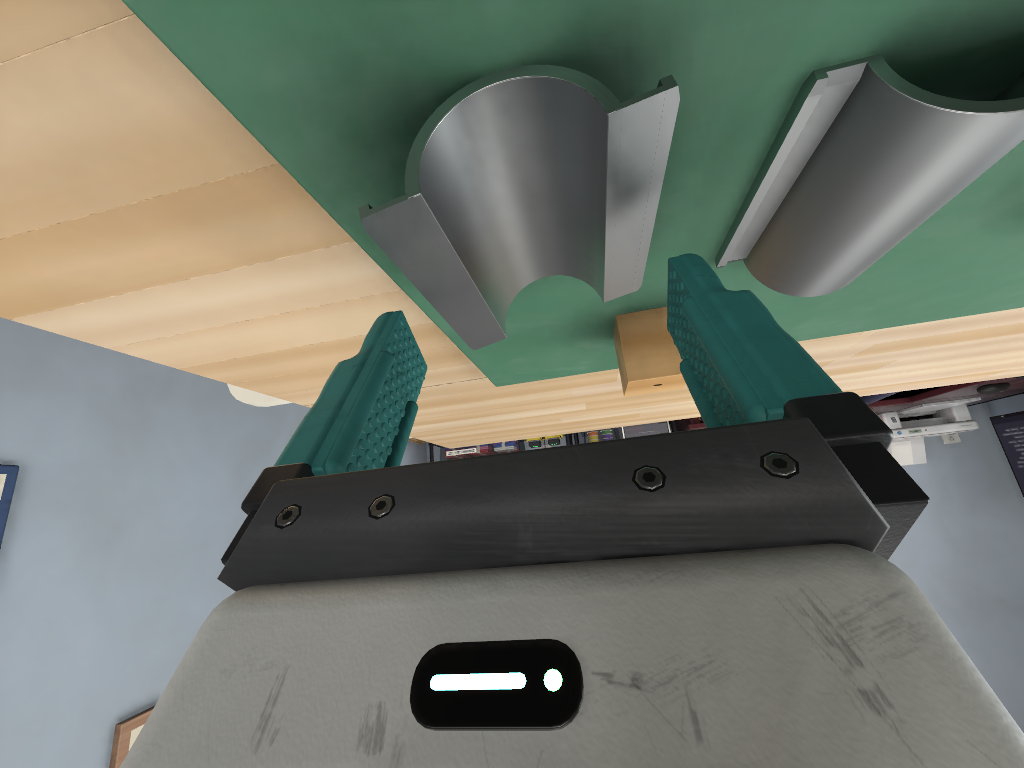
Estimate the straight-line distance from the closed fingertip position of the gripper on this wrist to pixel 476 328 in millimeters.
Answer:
34

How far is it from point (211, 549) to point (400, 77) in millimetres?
1611

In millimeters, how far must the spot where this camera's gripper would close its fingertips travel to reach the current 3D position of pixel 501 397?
323

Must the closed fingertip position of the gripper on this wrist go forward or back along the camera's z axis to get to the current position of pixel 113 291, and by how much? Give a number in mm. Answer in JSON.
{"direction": "forward", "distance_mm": 45}

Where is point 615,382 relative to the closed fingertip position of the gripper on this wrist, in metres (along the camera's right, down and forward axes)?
(0.108, 0.023, 0.305)

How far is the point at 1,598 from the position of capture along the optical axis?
82.5cm

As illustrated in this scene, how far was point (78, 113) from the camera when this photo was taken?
114 millimetres

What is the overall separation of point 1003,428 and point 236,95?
2.91 metres

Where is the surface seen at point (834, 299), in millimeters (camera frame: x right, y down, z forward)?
(215, -56, 269)

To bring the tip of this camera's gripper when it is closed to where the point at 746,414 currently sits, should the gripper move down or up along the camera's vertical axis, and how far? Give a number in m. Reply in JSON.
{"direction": "down", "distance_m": 0.031}

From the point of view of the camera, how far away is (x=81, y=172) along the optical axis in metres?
0.13

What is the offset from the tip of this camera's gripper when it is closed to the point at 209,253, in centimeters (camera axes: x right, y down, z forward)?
(-14.1, -3.2, 2.5)

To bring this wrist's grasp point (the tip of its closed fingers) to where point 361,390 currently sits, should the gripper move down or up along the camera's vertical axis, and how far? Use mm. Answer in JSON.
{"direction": "down", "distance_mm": 26}

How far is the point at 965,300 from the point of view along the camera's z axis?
11.56 inches

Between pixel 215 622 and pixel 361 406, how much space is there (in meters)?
0.06

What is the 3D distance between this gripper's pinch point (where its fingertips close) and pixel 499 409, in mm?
386

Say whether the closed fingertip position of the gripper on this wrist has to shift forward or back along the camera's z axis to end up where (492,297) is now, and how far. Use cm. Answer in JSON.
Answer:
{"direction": "forward", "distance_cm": 2.1}

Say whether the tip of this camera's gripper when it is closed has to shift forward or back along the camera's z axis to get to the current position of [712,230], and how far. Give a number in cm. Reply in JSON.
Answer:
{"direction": "forward", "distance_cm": 3.0}

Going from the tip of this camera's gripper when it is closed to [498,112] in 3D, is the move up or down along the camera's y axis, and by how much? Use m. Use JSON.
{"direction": "up", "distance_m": 0.051}

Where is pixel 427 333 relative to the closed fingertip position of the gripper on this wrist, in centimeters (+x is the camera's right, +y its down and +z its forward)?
(-6.7, -1.0, 12.8)
